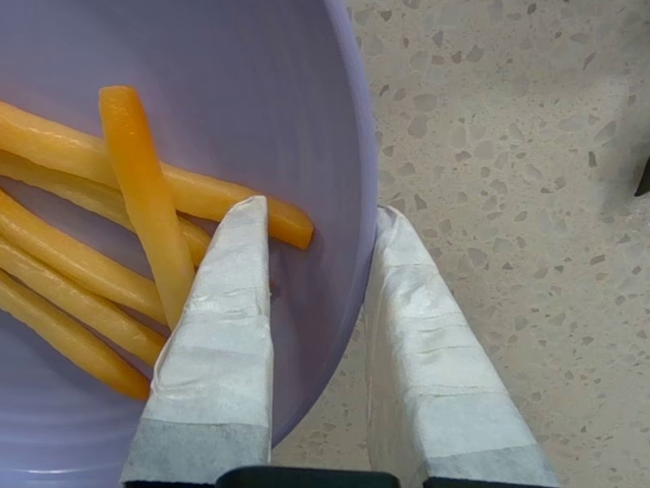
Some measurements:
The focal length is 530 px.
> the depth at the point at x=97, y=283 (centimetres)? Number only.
13.8
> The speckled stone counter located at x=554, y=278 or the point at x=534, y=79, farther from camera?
speckled stone counter located at x=554, y=278
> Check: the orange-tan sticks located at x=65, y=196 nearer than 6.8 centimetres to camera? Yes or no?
No
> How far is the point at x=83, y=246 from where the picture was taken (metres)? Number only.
0.140
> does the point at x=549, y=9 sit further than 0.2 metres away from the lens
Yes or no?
No
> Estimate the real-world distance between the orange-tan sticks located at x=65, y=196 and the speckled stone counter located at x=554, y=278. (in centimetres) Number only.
13.2
